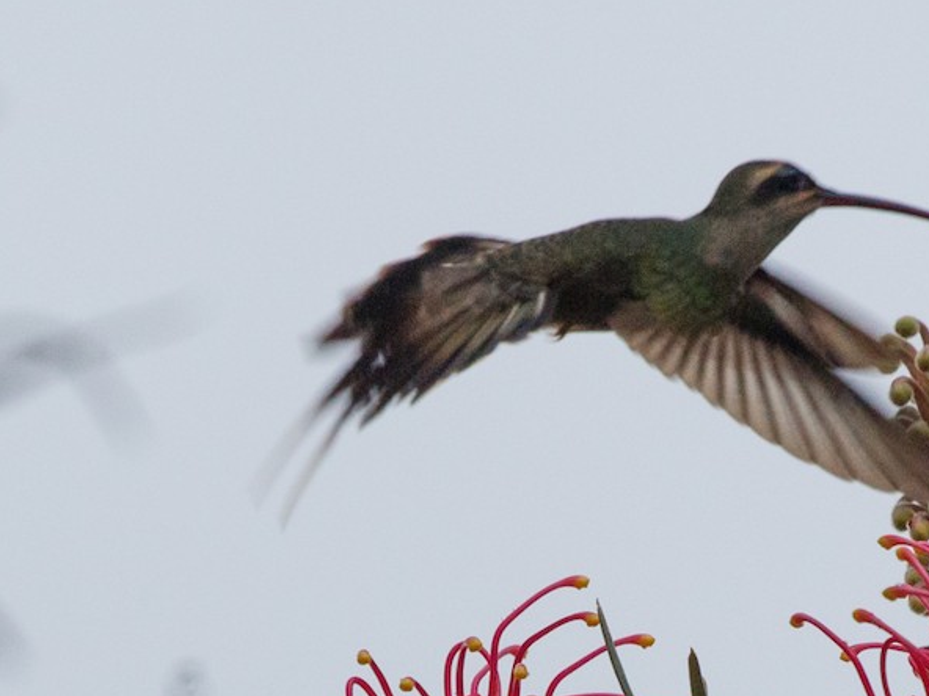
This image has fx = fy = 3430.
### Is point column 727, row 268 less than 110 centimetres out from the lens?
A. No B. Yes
B. Yes

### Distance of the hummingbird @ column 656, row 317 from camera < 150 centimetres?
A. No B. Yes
B. Yes

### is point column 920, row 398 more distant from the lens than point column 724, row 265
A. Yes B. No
B. No

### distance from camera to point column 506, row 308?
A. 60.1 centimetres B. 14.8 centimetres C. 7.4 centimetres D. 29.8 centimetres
A. 60.1 centimetres

